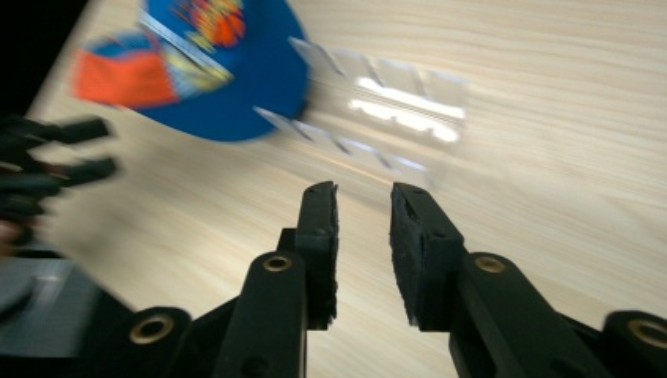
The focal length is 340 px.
- Estimate the distance from the camera to point (121, 284). Use a full sentence.
- From the viewpoint of this photo, point (121, 284) is 0.388 metres away.
- Estimate the distance from the camera to the rack at (394, 101). Use a full sentence.
- The distance from the camera to the rack at (394, 101) is 0.321 metres.
- What margin of depth does point (370, 44) have over point (453, 129)? Tell me briefly.
- The range offset of point (370, 44) beyond point (453, 129) is 0.052 metres.
- How far is point (304, 164) from where the picture was taken? Tell me briefly.
- Point (304, 164) has a depth from the camera of 0.343 metres.
- Please compute the straight-line distance between the rack at (394, 101) and point (269, 140). Use a full sentence.
- The direct distance between the rack at (394, 101) and point (269, 140) works out to 0.136 metres.
- Estimate the camera's range to point (269, 140). Tell me briefly.
- The camera is separated from point (269, 140) by 0.365 metres.
- Point (255, 144) or point (420, 96): which one is farther away from the camera? Use a full sentence.
- Looking at point (255, 144) and point (420, 96), the one further back is point (255, 144).
